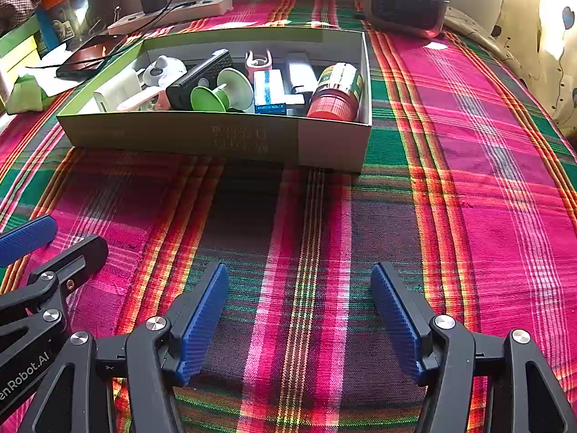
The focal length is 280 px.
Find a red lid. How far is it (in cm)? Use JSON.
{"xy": [333, 108], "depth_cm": 15.5}
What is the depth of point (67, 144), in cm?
19.3
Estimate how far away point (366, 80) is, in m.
0.175
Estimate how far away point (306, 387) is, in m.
0.093
